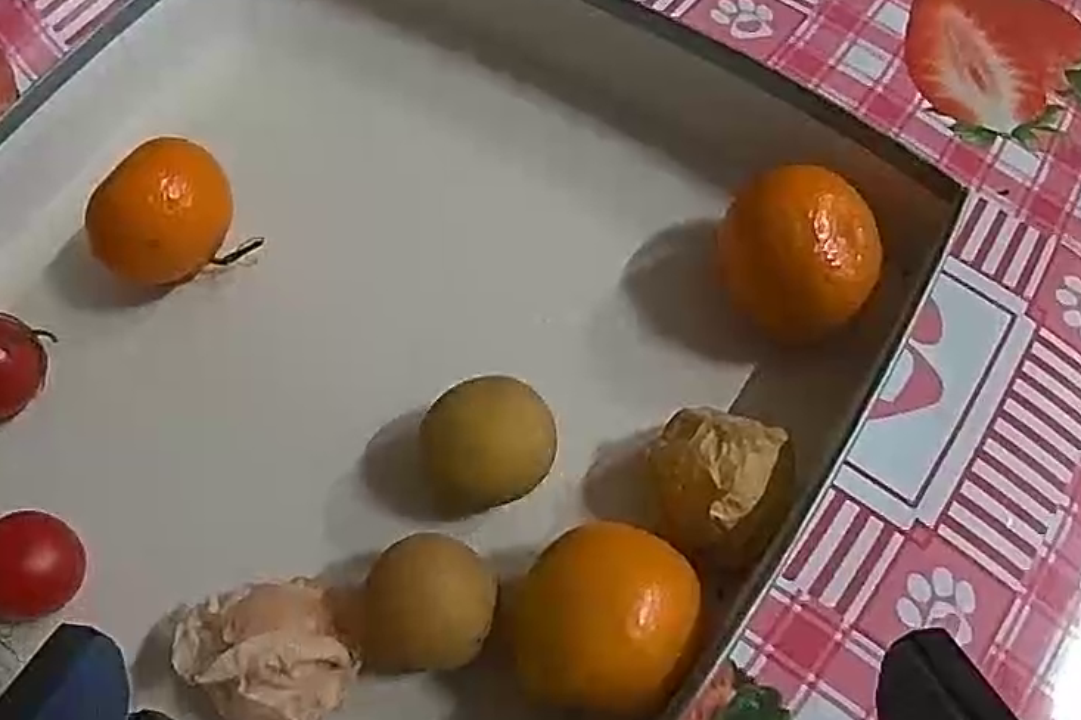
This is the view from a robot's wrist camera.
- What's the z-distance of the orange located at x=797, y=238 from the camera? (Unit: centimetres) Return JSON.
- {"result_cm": 17.6}
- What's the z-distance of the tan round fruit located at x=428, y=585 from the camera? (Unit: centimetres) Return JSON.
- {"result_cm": 15.5}
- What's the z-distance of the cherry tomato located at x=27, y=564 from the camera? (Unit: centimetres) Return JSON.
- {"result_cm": 16.3}
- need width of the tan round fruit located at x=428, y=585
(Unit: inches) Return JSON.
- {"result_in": 0.9}
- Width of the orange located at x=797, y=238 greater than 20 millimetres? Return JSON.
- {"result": true}
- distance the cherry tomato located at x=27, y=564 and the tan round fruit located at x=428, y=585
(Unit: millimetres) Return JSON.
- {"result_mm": 83}
